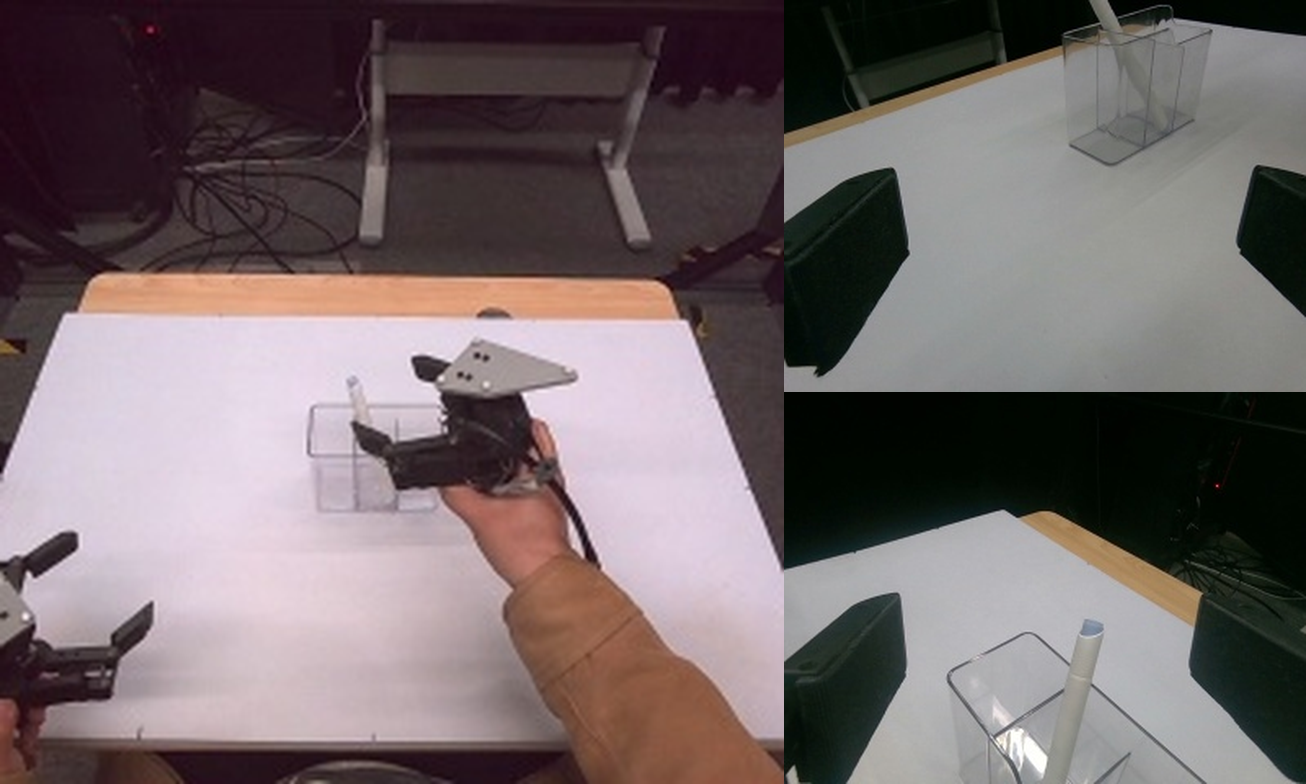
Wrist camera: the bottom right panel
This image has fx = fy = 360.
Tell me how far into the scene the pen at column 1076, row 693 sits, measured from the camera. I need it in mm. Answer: approximately 183 millimetres
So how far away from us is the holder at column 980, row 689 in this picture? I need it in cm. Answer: approximately 20.1 centimetres
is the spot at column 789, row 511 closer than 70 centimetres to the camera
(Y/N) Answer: Y
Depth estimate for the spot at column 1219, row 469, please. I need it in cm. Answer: approximately 184.0 centimetres
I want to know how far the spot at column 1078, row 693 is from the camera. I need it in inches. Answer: approximately 7.2 inches
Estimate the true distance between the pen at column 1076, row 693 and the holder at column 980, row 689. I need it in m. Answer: approximately 0.056 metres
